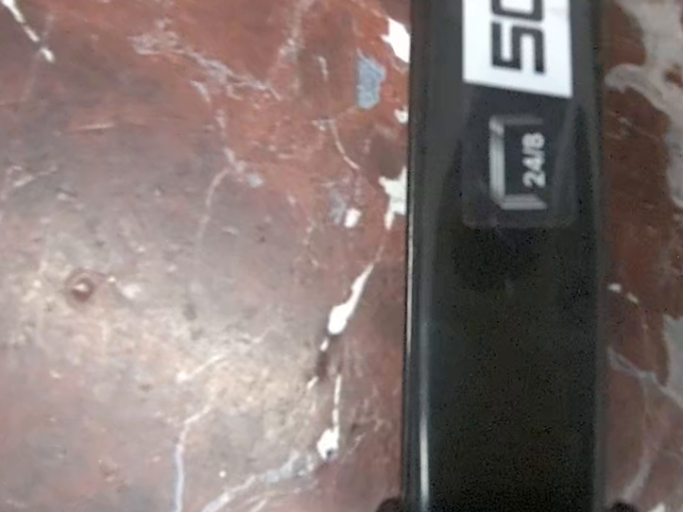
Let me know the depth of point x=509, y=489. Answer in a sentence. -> The z-distance from the camera to point x=509, y=489 is 7.9 centimetres.
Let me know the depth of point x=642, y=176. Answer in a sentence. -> The z-distance from the camera to point x=642, y=176 is 10.9 centimetres.
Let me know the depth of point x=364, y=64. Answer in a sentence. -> The z-distance from the camera to point x=364, y=64 is 11.5 centimetres.
